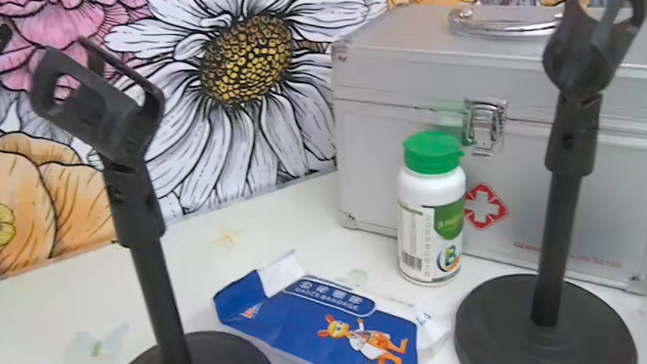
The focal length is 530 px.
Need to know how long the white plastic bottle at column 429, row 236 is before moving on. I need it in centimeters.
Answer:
11.2 cm.
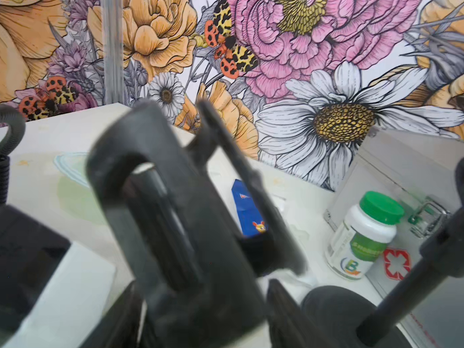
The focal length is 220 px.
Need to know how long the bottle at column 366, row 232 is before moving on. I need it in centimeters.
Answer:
10.9 cm.
